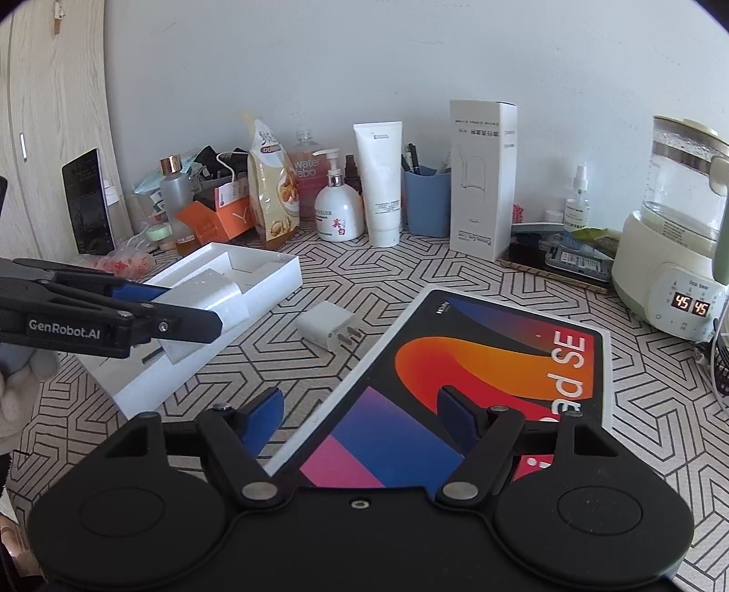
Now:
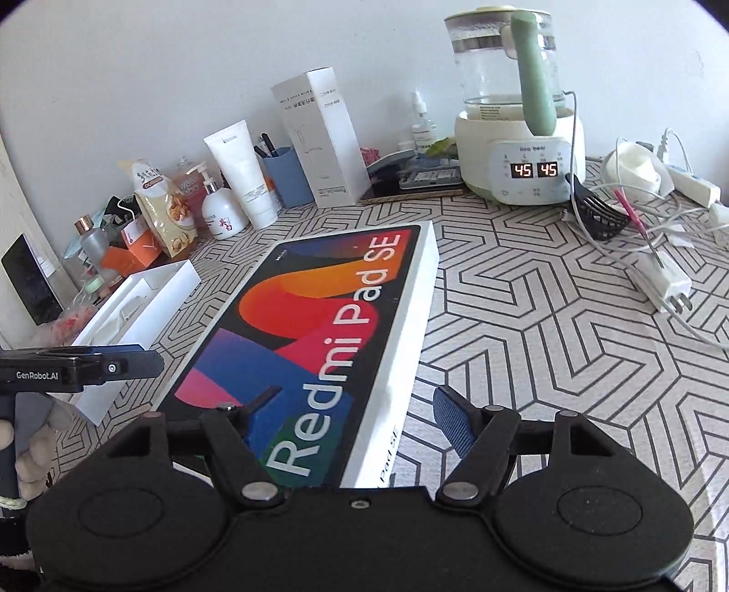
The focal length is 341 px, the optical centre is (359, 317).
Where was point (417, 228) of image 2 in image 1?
[598, 336]
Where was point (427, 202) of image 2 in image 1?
[572, 290]
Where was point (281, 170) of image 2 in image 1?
[421, 191]
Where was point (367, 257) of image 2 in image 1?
[555, 357]
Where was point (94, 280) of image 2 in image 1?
[160, 228]
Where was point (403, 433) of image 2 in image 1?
hidden
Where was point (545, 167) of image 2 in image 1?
[698, 305]
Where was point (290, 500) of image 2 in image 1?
on the gripper
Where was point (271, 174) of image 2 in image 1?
[407, 191]
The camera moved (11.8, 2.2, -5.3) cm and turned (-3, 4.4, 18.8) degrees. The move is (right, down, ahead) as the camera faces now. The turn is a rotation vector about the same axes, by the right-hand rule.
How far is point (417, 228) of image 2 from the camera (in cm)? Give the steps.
Match in image 1: (598, 336)
Lens distortion: too large to triangulate
Depth by eye ~ 29.1 cm
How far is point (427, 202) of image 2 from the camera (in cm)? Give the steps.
Match in image 1: (572, 290)
Lens distortion: too large to triangulate
Depth by eye ~ 42.9 cm
